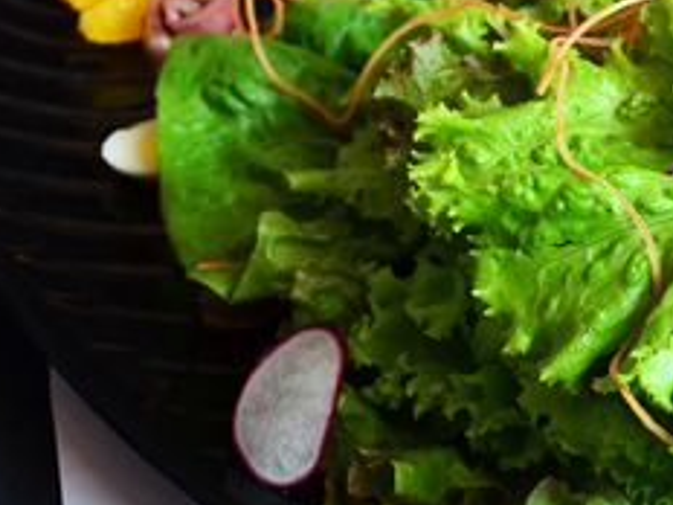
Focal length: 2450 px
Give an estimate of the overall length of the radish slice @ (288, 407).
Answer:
36 millimetres.
